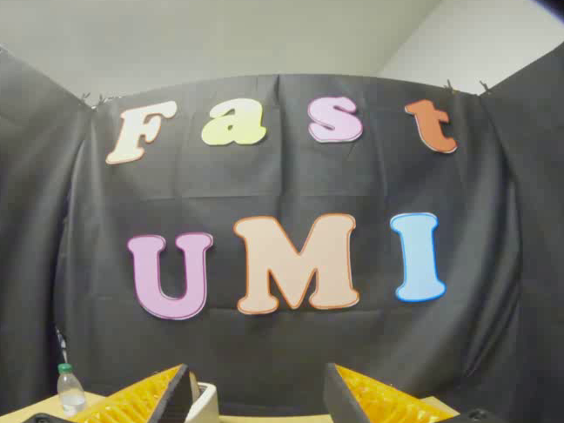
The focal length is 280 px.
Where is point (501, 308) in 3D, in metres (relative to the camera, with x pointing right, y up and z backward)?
(0.722, -0.312, -0.663)

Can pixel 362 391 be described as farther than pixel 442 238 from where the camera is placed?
No

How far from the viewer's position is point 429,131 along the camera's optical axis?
3.077ft

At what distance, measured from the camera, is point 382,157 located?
90.7cm

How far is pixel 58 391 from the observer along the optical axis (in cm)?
33.2

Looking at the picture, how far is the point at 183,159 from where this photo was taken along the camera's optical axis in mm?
943

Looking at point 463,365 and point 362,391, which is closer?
point 362,391

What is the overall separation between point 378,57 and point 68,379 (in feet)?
6.859

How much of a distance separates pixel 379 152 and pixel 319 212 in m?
0.328

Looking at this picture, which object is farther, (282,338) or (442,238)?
(442,238)

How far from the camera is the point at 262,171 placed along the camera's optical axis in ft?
2.976

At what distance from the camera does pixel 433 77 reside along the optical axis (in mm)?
1103

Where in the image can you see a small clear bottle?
(70,389)

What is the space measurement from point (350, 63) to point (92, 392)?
7.122 ft

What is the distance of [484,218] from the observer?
2.550 feet

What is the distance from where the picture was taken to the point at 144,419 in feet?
0.218

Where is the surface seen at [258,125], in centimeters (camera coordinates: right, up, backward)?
(-8.0, 35.6, -98.1)

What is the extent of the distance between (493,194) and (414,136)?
0.368 metres
